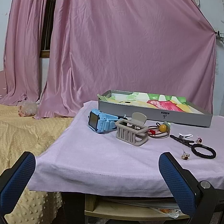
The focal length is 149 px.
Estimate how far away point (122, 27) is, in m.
1.11
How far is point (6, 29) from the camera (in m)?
1.35
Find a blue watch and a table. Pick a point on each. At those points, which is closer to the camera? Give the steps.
Blue watch: at (100, 121), depth ≈ 27.7 cm
Table: at (123, 160), depth ≈ 20.3 cm
Comparison: 20.3 < 27.7
Closer to the camera: table
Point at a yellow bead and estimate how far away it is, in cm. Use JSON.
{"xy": [163, 128], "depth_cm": 31.0}
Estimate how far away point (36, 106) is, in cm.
128.4
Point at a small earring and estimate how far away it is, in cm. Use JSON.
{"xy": [185, 156], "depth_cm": 20.7}
